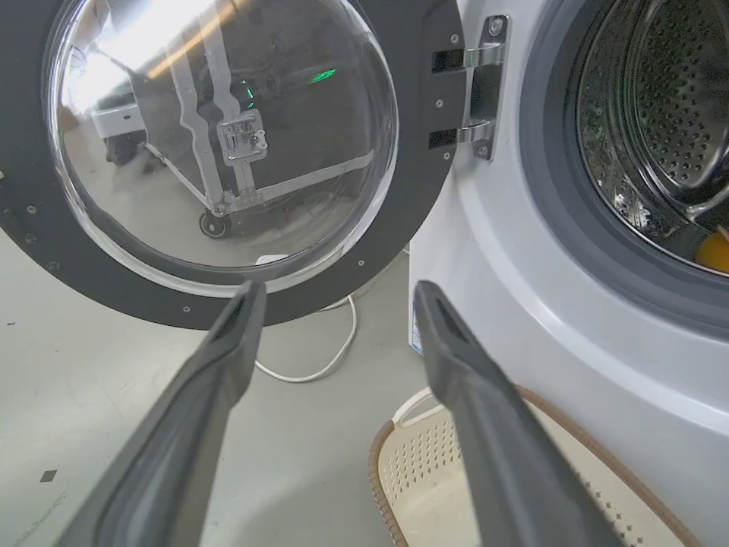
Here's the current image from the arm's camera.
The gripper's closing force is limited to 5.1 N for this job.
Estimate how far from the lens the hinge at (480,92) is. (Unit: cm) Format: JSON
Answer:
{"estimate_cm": 40.2}
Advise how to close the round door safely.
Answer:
Push it gently by its rim towards the drum opening, keeping the gripper clear of the hinge side.
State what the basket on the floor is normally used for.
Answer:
It is normally used for holding and carrying laundry.
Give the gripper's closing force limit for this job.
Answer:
The closing force limit is 5.1 N.
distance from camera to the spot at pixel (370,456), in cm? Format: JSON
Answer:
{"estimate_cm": 41.6}
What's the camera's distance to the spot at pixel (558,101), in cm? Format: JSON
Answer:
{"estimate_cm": 36.5}
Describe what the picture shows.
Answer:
Two dark gripper fingers reach toward a white front-loading washer or dryer with its round door open, a cream basket below it and a white cable on the grey floor.
